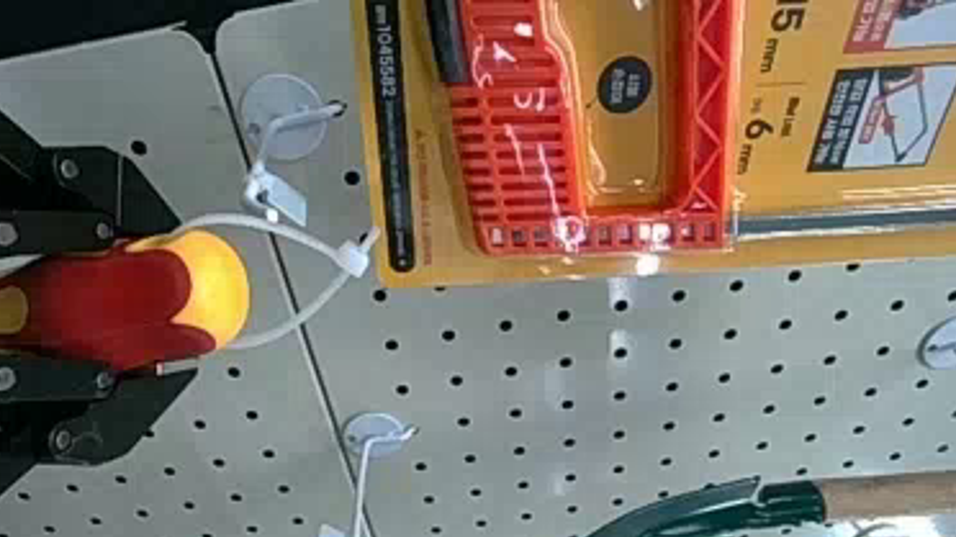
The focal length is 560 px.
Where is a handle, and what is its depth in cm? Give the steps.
Location: (916, 494)
Edge pixels: (891, 475), (894, 516)
Span in pixels = sqrt((894 - 891)^2 + (516 - 475)^2) = 41 px
Physical span ≈ 1.6 cm
Distance = focal length * physical span / span in pixels = 560 * 1.6 / 41 = 21.9 cm
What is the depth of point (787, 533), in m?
0.386
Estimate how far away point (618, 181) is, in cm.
16.1
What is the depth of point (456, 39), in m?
0.136
